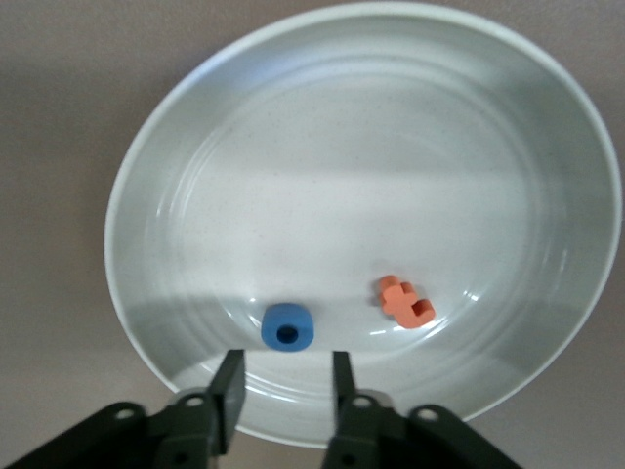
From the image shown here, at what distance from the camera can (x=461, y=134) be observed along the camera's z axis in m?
0.145

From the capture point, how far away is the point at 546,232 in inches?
6.35

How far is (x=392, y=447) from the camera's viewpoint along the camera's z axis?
0.105 meters

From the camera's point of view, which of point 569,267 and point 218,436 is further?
point 569,267

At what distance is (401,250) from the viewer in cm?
16.8

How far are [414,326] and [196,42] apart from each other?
0.149 m

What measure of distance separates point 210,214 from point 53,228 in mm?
67

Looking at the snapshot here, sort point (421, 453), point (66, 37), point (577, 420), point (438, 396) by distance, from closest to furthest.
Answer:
1. point (421, 453)
2. point (66, 37)
3. point (438, 396)
4. point (577, 420)

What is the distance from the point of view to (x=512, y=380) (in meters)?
0.182

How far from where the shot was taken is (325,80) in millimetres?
133

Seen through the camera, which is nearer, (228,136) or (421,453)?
(421,453)

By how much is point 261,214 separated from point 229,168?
0.075ft

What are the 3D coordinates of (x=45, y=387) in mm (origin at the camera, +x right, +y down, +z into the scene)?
(-143, 80, 198)

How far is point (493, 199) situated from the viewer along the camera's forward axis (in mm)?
158

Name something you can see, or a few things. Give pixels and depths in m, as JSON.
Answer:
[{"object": "beige plate", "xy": [391, 147], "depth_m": 0.147}]

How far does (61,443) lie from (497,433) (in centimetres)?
24.0

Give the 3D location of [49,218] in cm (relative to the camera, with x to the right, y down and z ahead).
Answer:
(-11.0, -0.7, 15.5)

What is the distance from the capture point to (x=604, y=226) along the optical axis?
0.473 feet
